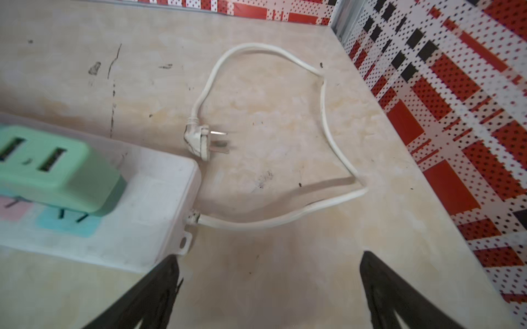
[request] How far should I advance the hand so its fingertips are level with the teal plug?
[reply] That'd be 1.0cm.
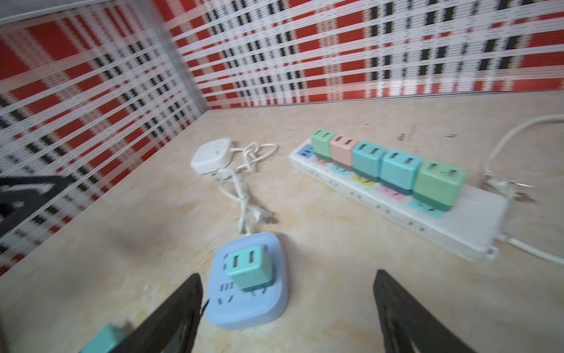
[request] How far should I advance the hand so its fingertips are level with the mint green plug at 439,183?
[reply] That'd be 12.5cm.
